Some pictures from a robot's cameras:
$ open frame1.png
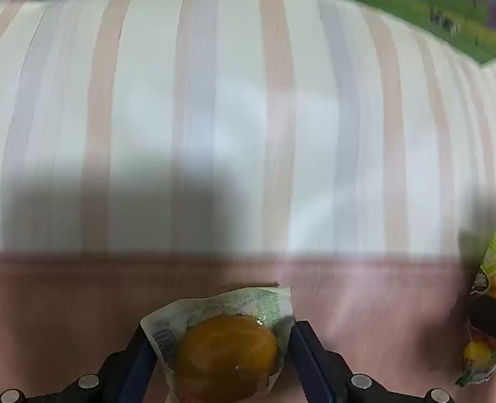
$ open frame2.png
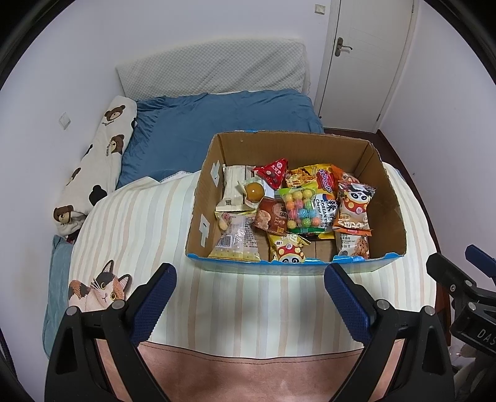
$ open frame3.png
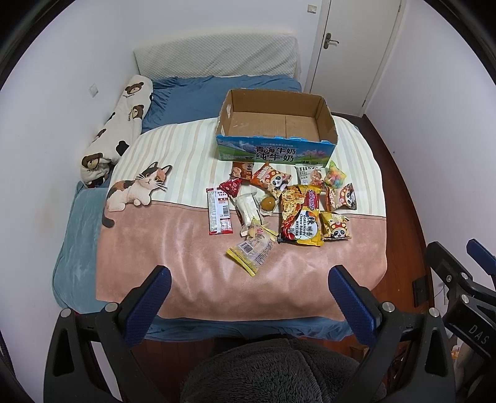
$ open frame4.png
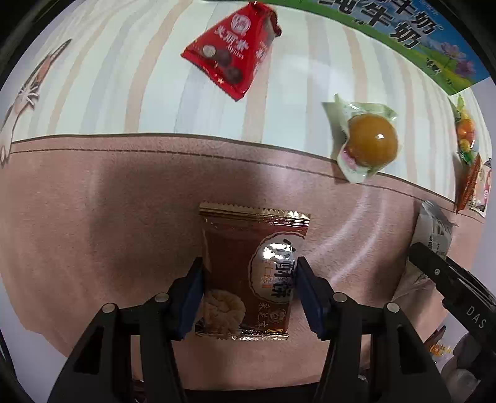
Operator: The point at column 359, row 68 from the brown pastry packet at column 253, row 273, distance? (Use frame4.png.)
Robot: 17.4 centimeters
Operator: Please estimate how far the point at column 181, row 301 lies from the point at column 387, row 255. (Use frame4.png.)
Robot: 15.2 centimeters
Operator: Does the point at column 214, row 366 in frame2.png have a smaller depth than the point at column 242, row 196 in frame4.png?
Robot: no
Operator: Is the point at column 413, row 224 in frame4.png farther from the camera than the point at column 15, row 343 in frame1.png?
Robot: yes
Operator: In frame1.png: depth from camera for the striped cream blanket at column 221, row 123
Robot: 10.6 centimeters
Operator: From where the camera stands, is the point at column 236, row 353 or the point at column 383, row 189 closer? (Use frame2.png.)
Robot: the point at column 236, row 353
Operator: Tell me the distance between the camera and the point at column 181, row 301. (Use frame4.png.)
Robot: 7.3 centimeters
